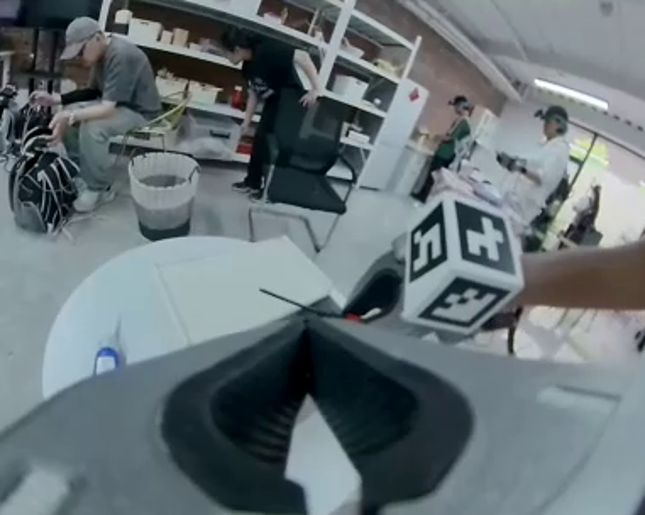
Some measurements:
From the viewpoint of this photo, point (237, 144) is 7.1 feet away.
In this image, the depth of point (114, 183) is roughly 4.7 feet.
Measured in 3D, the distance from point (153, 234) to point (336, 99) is 7.6 feet.
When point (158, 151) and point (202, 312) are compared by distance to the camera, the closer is point (202, 312).
